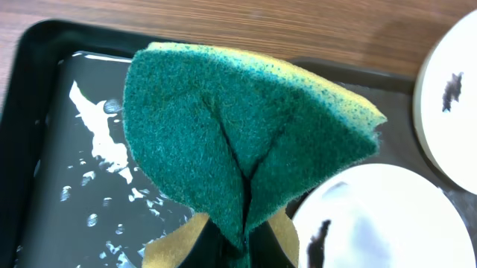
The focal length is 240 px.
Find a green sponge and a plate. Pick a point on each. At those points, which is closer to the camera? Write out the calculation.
Green sponge: at (239, 122), depth: about 6.5 cm
Plate: at (396, 228), depth: about 23.2 cm
Comparison: 6.5 < 23.2
Answer: green sponge
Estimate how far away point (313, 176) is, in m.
0.062
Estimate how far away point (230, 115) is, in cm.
6.5
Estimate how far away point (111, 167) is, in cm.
20.6
